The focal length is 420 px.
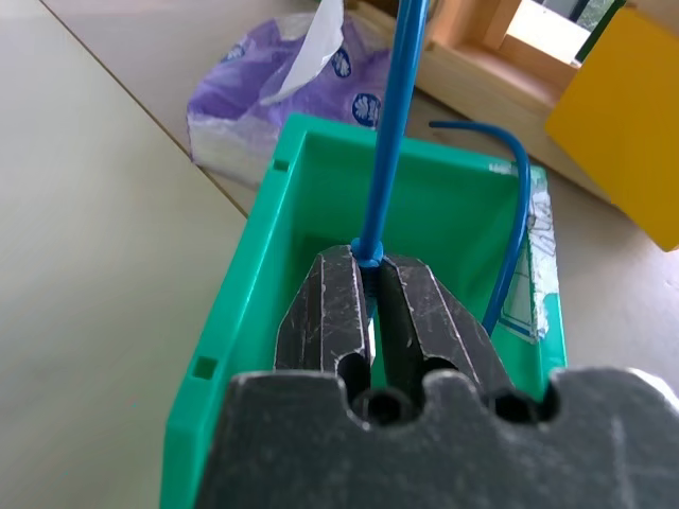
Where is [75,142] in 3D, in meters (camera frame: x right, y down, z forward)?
(-0.180, -0.078, 0.290)

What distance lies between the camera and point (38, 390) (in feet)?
0.635

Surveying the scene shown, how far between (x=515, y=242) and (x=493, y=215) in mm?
39

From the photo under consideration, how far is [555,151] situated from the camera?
0.303m

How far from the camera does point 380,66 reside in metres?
0.298

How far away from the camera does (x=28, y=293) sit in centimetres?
22.1

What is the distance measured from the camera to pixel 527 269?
16.2cm

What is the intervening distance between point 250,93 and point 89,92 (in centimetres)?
15.1

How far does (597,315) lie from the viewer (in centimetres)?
24.6

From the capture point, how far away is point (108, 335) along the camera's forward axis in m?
0.212

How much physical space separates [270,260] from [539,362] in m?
0.100

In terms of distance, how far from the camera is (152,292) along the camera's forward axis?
0.228 m

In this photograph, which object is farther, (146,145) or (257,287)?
(146,145)

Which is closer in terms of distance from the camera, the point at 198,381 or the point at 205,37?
the point at 198,381

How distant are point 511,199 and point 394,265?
0.128 metres

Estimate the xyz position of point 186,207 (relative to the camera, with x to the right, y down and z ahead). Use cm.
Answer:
(-9.2, -2.9, 26.2)

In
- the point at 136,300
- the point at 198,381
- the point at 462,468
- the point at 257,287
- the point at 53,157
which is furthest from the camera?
the point at 53,157

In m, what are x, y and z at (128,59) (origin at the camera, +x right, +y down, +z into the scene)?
(-0.173, -0.165, 0.351)

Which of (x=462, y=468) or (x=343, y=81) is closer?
(x=462, y=468)

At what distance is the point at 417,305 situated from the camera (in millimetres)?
74

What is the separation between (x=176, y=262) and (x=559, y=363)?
7.73 inches

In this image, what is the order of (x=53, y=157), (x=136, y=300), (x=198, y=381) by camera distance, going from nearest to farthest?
(x=198, y=381) < (x=136, y=300) < (x=53, y=157)

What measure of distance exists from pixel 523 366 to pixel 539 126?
22.2 centimetres
